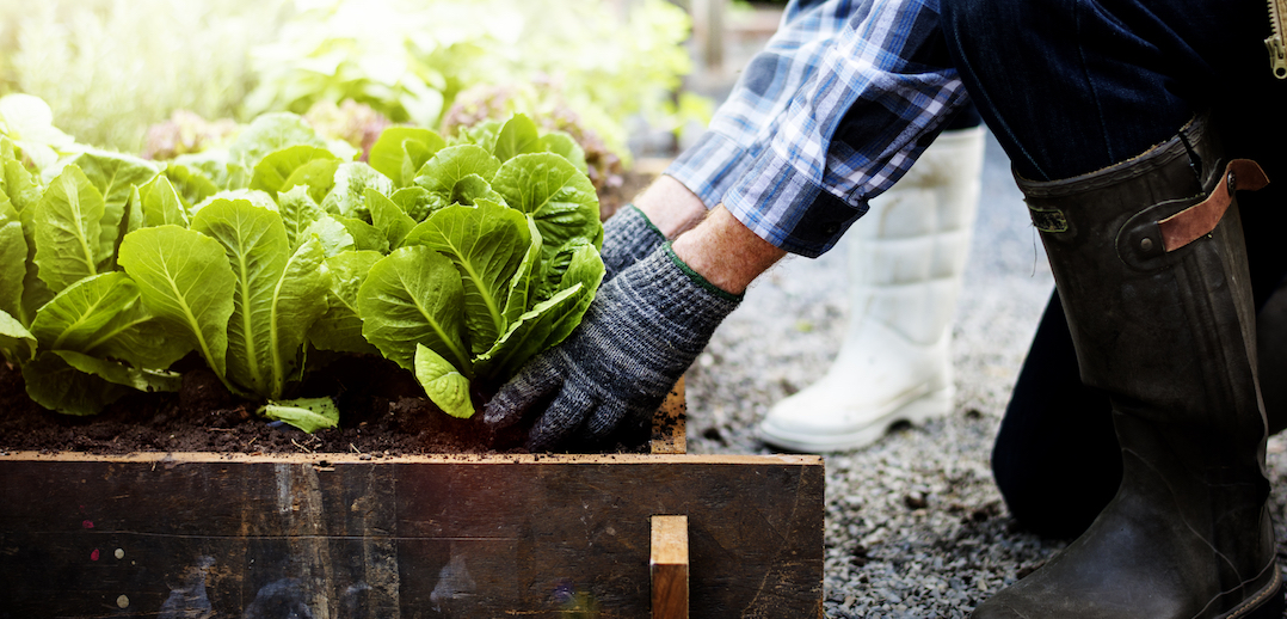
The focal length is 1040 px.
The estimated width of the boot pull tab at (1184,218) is 28 millimetres.
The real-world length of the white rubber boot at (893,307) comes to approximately 383 millimetres.
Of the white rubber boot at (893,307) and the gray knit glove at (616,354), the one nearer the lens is the gray knit glove.
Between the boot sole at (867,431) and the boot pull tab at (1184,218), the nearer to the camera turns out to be the boot pull tab.
